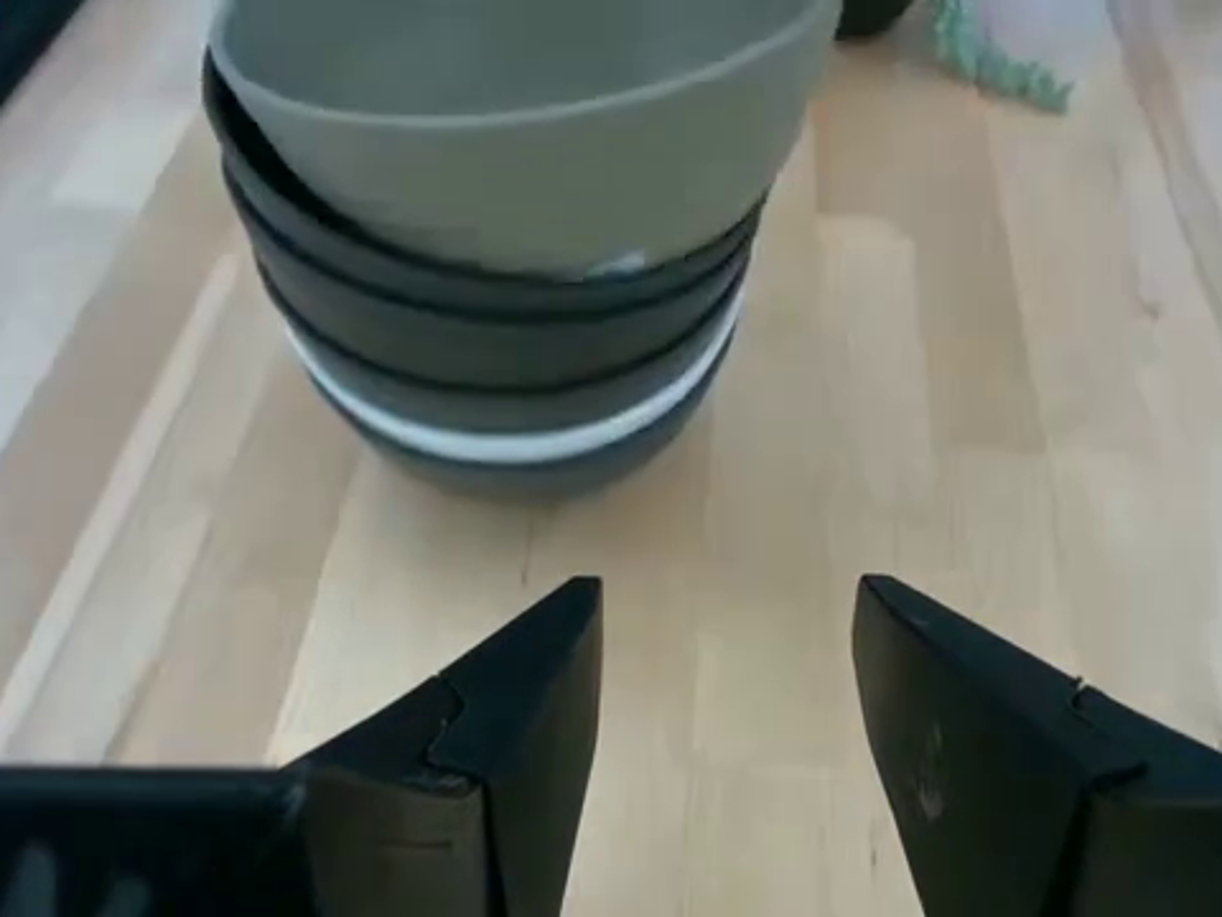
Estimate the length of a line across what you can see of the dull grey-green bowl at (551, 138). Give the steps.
True size ≈ 12.1 cm
Edges: (268, 138), (793, 138)
Size in pixels = 793 - 268 = 525 px
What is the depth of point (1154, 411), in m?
0.36
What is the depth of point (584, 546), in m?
0.32
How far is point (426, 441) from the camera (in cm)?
23.7
